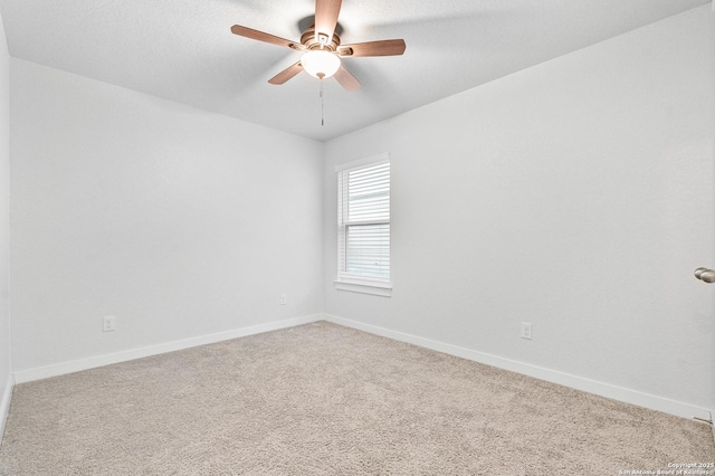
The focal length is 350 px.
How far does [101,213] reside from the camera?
2.93 m

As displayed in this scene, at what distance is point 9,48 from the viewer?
243 cm

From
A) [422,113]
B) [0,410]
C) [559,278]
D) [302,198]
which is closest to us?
[0,410]

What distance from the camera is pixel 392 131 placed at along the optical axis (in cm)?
376

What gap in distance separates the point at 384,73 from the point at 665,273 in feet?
7.65

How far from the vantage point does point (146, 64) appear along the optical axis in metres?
2.64

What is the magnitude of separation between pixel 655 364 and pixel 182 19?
3.56 meters

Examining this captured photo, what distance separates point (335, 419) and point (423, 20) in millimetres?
2435

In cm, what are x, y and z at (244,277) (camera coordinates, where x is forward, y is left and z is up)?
(386, 125, -44)

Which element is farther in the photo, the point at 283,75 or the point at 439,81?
the point at 439,81

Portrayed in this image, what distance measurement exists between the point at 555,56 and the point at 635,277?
1.63 meters

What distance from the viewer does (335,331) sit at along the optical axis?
401cm

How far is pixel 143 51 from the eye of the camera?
247 cm

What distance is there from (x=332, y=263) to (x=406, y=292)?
1.25 metres

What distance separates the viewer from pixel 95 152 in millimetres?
2906

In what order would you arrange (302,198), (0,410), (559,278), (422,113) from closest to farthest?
(0,410) → (559,278) → (422,113) → (302,198)

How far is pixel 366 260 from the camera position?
4160mm

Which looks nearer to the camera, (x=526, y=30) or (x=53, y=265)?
(x=526, y=30)

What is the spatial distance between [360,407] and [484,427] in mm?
719

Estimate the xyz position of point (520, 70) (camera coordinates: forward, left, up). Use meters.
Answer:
(2.76, -1.28, 1.32)

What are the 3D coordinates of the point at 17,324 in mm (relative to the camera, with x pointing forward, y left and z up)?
(2551, 2473, -629)

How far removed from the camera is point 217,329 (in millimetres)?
3646

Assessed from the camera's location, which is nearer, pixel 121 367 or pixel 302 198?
pixel 121 367
